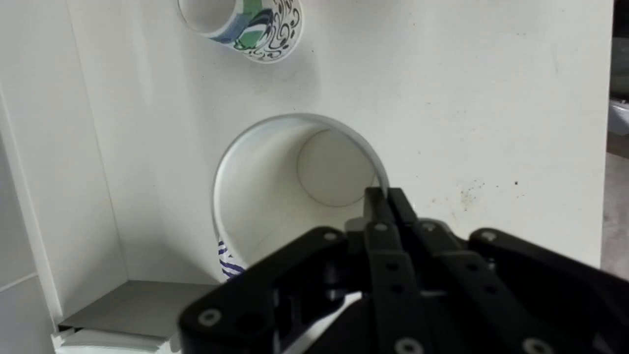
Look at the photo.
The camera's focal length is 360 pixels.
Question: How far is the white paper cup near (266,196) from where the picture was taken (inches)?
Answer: 9.2

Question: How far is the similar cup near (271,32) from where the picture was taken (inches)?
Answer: 13.2

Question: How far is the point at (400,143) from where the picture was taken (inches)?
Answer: 14.9

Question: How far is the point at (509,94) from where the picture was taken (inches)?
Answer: 13.3

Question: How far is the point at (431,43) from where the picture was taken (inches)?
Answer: 13.7

